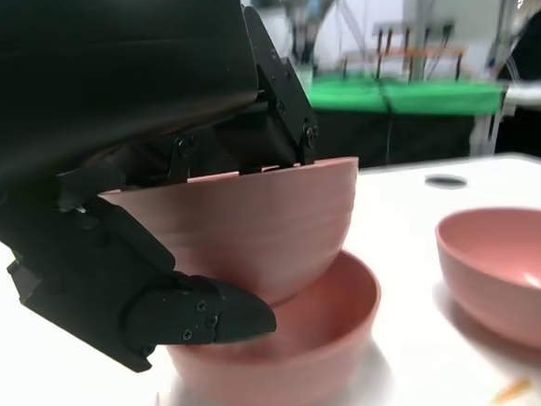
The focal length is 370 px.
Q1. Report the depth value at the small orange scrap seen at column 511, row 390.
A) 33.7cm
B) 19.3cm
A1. B)

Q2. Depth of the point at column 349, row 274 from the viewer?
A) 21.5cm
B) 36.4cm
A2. A)

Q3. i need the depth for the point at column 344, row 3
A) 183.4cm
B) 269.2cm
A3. A)

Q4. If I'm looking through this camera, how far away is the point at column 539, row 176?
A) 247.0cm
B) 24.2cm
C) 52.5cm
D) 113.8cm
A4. C)

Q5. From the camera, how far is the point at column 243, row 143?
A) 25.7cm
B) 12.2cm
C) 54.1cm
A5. B)

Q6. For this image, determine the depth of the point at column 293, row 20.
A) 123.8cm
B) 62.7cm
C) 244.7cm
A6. A)

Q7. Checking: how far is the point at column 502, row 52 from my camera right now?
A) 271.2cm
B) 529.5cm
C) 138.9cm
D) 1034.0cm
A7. C)

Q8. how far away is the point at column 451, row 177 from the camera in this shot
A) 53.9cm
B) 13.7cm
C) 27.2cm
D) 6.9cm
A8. A)

